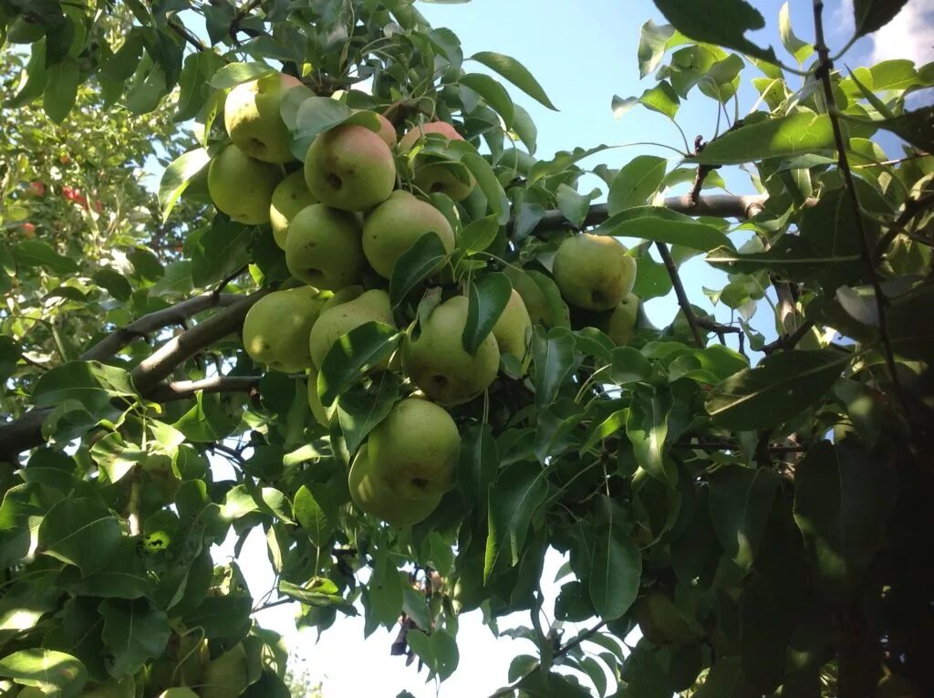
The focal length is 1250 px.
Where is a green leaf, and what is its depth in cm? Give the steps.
Location: (774, 389)
Edge pixels: (710, 415), (849, 359)
Apparent span = sqrt((849 - 710)**2 + (415 - 359)**2) = 150 px
True span ~ 8.5 cm
Depth = focal length * true span / apparent span = 1250 * 8.5 / 150 = 70.8 cm
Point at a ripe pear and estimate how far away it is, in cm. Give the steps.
Location: (450, 357)
Edge pixels: (432, 311), (466, 401)
Apparent span = sqrt((466 - 432)**2 + (401 - 311)**2) = 96 px
True span ~ 6.3 cm
Depth = focal length * true span / apparent span = 1250 * 6.3 / 96 = 82.0 cm
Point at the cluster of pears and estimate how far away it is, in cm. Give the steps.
Location: (336, 270)
Edge pixels: (272, 76), (448, 487)
Apparent span = sqrt((448 - 272)**2 + (487 - 76)**2) = 447 px
True span ~ 31.7 cm
Depth = focal length * true span / apparent span = 1250 * 31.7 / 447 = 88.6 cm
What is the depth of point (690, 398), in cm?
82.0
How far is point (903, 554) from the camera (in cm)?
71.5
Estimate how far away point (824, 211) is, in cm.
71.9
